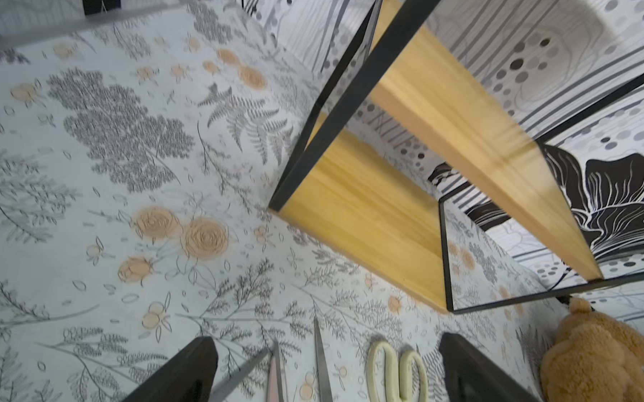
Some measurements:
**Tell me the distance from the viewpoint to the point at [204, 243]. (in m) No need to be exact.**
0.22 metres

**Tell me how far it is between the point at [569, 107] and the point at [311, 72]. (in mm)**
417 millimetres

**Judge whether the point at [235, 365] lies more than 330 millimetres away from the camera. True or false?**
False

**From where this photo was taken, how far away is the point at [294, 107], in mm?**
373 millimetres

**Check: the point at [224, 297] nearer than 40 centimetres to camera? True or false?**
True

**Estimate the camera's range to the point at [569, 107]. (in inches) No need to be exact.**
15 inches

